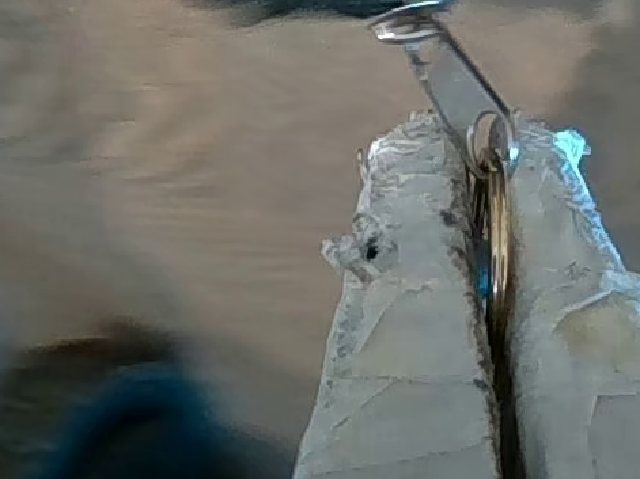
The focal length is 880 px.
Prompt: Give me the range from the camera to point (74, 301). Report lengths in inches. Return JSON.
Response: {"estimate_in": 19.5}

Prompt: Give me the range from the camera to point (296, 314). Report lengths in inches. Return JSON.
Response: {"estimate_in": 16.2}

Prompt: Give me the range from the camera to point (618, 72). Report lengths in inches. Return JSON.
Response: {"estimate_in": 11.1}

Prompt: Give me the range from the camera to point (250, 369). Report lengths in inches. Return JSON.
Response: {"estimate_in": 17.6}

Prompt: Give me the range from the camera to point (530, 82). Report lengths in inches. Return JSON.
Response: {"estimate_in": 11.8}

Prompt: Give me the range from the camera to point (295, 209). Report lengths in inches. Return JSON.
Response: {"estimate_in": 15.0}

